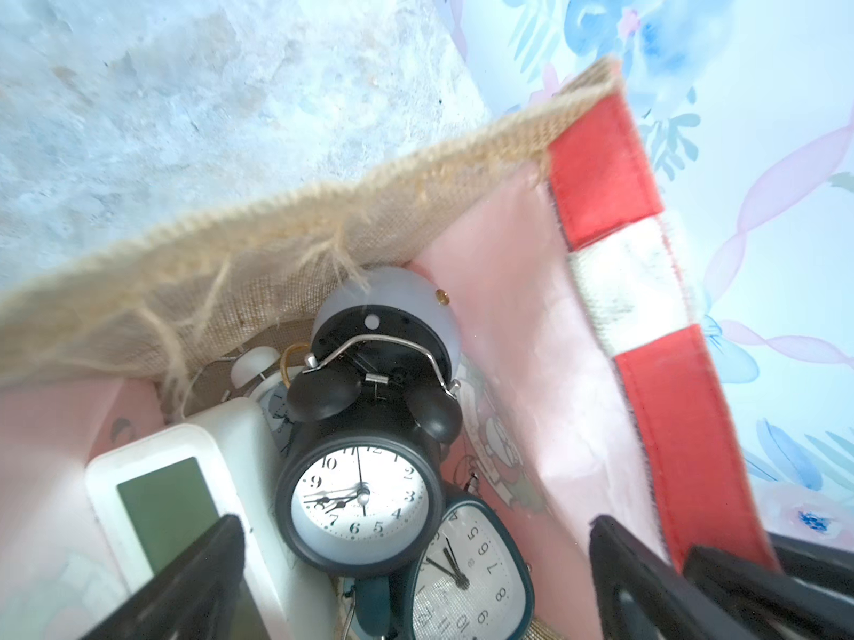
1. How far up or down in the gripper frame must the TCP shift to be aligned with the canvas bag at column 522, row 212?
6.2 centimeters up
2. What's the range from the camera to the black alarm clock at column 373, row 407?
17.9 centimeters
3. What side-to-side motion aligns the claw with the black alarm clock at column 373, row 407?
2.6 centimeters left
4. In order to align with the canvas bag, should the arm translate left or right?
Right
